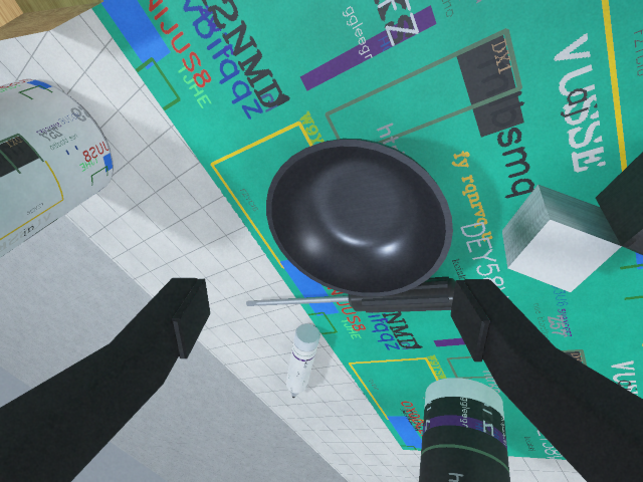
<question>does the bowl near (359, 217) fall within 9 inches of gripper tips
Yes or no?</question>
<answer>Yes</answer>
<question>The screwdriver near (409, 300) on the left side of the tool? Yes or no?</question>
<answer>No</answer>
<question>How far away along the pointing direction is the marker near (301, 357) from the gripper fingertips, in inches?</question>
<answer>~5.4 inches</answer>
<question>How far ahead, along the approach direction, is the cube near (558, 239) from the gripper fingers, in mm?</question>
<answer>~59 millimetres</answer>
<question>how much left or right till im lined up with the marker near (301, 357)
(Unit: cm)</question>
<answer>Left 2.0 centimetres</answer>
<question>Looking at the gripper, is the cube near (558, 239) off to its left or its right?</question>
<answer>Right</answer>
